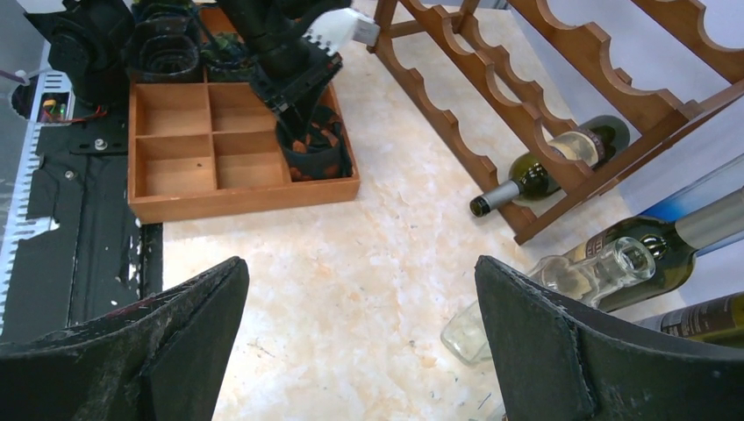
Counting pixel columns from the left edge, does the wine rack near 665,117 come after the middle column?
Yes

Would swinging the camera right bring the wine rack near 665,117 closer to the middle of the image?
Yes

